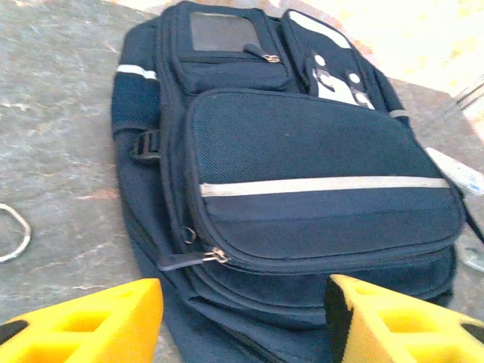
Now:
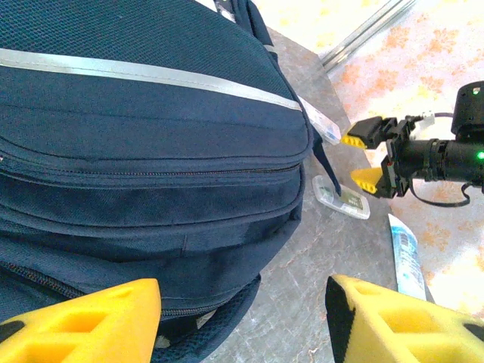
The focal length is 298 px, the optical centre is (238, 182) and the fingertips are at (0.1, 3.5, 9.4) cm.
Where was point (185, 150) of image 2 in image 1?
[347, 246]
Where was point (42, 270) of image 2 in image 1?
[251, 336]
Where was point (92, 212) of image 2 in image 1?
[281, 294]
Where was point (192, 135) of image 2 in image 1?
[351, 233]
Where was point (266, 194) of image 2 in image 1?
[418, 274]
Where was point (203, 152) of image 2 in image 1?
[361, 246]
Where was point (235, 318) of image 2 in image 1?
out of view
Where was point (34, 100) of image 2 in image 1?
[245, 217]
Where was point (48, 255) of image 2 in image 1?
[254, 326]
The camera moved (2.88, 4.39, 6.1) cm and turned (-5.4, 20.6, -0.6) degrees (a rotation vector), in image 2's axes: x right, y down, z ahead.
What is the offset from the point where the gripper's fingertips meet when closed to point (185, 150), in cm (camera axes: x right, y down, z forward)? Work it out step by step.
Match in image 1: (347, 246)
Lens distortion: small
Without the rotation = (347, 246) rotated by (5.4, -20.6, 0.6) degrees = (234, 214)
Shift in y = 214 - 150 = 64 px
Pixels from centre = 214 - 182 = 32 px
Depth = (focal length · move down - pixels from centre · move ahead) / shift = (298 · 4.39 - 32 · 6.1) / 64 = (1308.22 - 195.2) / 64 = 1113.02 / 64 = 17.4 cm
Right of the camera = (x - centre x) · depth / focal length = (185 - 238) · 17.4 / 298 = -3.1 cm
Down from the camera = (y - centre y) · depth / focal length = (150 - 182) · 17.4 / 298 = -1.9 cm
From the fingertips = (right, down, depth) - fingertips = (-3.1, -1.9, 17.4) - (0.1, 3.5, 9.4) = (-3.2, -5.4, 8.0) cm
Between the fingers? no
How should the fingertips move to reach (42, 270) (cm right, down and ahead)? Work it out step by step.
Match in image 1: (251, 336)
Lens distortion: small
Without the rotation = (251, 336) rotated by (5.4, -20.6, 0.6) degrees = (141, 308)
Shift in x = 141 - 42 = 99 px
Pixels from centre = 141 - 238 = -97 px
Depth = (focal length · move right - pixels from centre · move ahead) / shift = (298 · 2.88 - (-97) · 6.1) / 99 = (858.24 - (-591.7)) / 99 = 1449.94 / 99 = 14.6 cm
Right of the camera = (x - centre x) · depth / focal length = (42 - 238) · 14.6 / 298 = -9.6 cm
Down from the camera = (y - centre y) · depth / focal length = (270 - 182) · 14.6 / 298 = 4.3 cm
From the fingertips = (right, down, depth) - fingertips = (-9.6, 4.3, 14.6) - (0.1, 3.5, 9.4) = (-9.7, 0.8, 5.2) cm
Between the fingers? no
